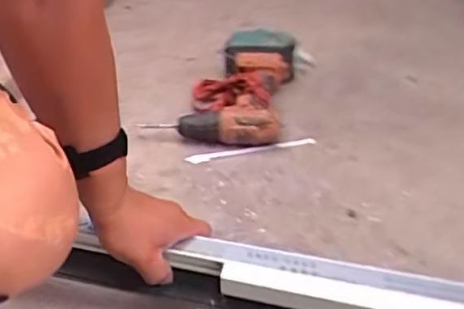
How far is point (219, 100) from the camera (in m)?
0.962
